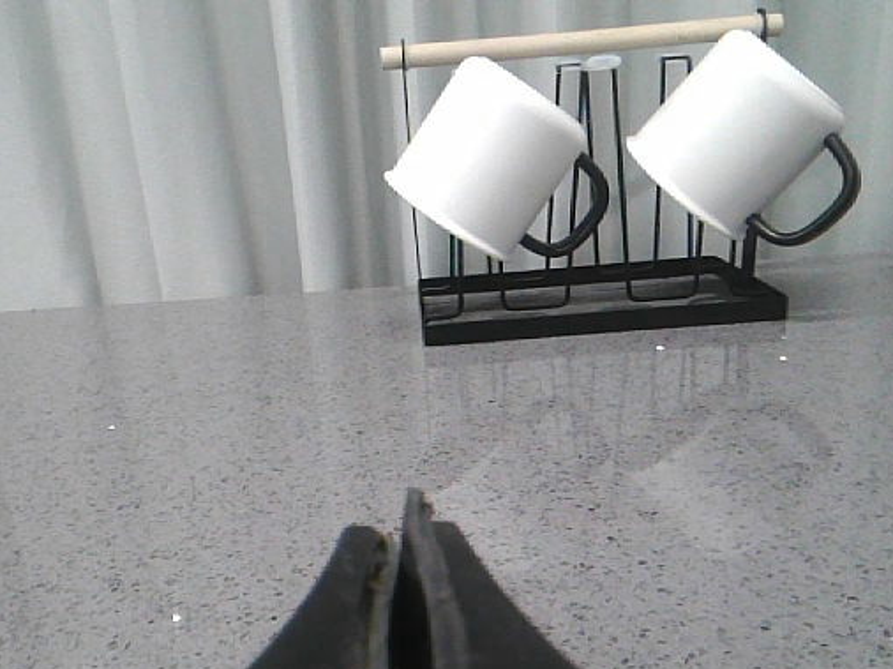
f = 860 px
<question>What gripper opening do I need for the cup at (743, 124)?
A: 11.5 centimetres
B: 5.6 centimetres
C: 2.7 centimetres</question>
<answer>A: 11.5 centimetres</answer>
